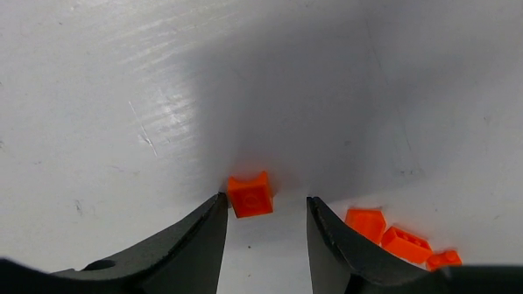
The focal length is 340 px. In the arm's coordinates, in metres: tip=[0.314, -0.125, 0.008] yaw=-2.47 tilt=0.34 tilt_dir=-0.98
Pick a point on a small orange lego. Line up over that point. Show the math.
Small orange lego: at (250, 194)
Spot straight below the gripper: (265, 201)
Offset right in the picture ≈ -0.006 m
Offset up in the picture ≈ 0.007 m
Picture right, in the arm's axes = (cos(yaw), sin(yaw)) = (cos(-2.47), sin(-2.47)) = (-0.783, -0.622)
Picture up, in the arm's axes = (-sin(yaw), cos(yaw)) = (0.622, -0.783)
Move = offset right × picture right + offset up × picture up = -0.006 × (-0.783, -0.622) + 0.007 × (0.622, -0.783) = (0.009, -0.002) m
Target = tip + move = (0.314, -0.125) + (0.009, -0.002) = (0.323, -0.127) m
Distance to move = √(0.009² + (-0.002)²) = 0.009 m
Lined up before the move (within 0.02 m)? 0.009 < 0.02, so yes
